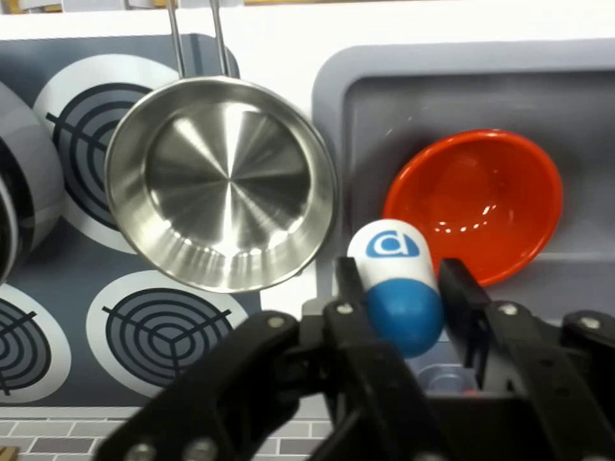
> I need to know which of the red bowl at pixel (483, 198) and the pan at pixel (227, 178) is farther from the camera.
the red bowl
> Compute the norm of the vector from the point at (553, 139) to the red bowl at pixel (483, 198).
0.06 m
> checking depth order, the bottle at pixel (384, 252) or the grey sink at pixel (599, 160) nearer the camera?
the bottle
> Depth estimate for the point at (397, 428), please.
0.08 m
